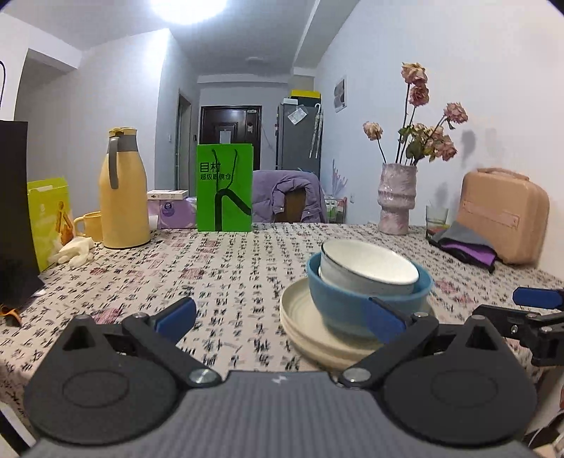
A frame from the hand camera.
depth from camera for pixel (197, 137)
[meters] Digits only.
4.729
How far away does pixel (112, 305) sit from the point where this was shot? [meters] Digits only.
0.346
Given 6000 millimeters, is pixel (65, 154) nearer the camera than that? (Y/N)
Y
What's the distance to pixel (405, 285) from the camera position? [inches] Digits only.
9.2
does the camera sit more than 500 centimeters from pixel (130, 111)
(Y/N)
N
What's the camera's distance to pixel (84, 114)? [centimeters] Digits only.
241.2
